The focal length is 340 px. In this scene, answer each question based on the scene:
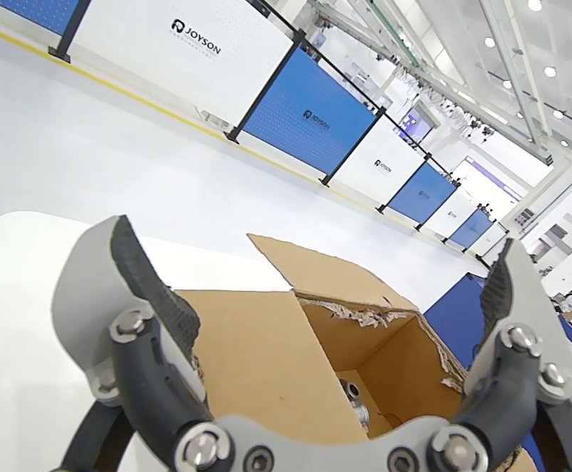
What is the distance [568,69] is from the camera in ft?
22.77

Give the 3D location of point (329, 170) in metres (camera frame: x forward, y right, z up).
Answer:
(4.095, 0.527, 0.783)

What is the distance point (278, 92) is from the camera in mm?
3152

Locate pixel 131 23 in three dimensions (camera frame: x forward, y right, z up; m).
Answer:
(2.382, -1.062, 1.450)

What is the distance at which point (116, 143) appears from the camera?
198.2 cm

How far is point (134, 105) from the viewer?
2499 millimetres

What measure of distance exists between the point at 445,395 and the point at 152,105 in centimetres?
281.1

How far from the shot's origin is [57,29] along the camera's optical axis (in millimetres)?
2258

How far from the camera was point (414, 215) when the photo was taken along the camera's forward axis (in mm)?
5684

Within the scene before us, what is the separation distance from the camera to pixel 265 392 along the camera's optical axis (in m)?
0.24

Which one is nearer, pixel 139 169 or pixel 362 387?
pixel 362 387

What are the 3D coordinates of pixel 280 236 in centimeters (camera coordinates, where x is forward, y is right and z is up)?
(241.0, -3.1, 0.0)

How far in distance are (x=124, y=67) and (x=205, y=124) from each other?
0.77 m

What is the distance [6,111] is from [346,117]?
2879 millimetres

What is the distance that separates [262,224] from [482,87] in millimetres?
9462

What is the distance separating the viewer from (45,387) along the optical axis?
0.31 metres

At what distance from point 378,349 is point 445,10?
9.61 meters

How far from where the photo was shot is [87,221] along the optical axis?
1425 millimetres

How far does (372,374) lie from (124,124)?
2.18 meters

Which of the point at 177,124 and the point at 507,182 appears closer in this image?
the point at 177,124

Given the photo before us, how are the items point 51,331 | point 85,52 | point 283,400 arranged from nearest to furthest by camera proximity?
point 283,400 → point 51,331 → point 85,52

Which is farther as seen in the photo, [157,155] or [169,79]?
[169,79]

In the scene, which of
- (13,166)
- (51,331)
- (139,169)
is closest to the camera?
(51,331)
